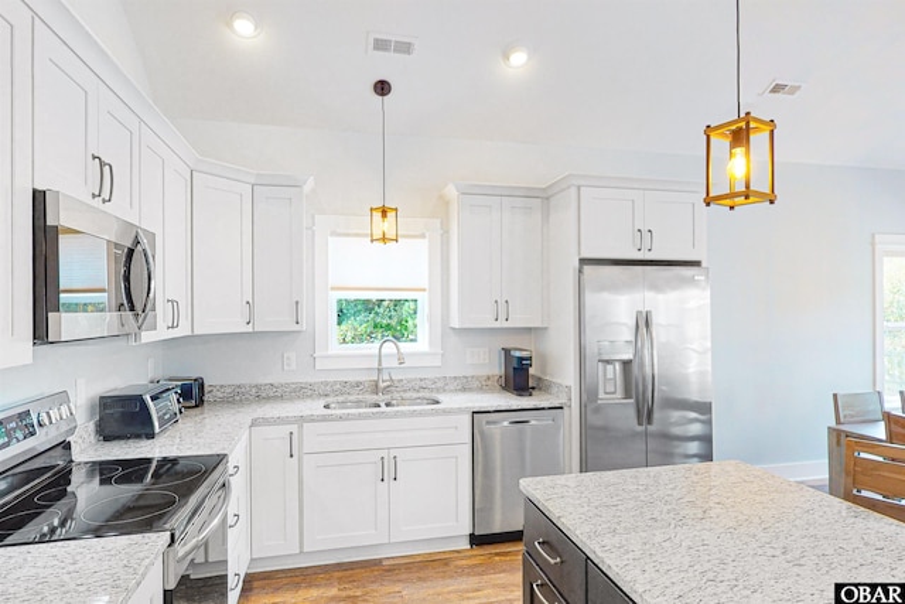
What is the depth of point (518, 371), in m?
3.586
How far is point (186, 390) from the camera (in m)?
3.197
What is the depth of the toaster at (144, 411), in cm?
240.2
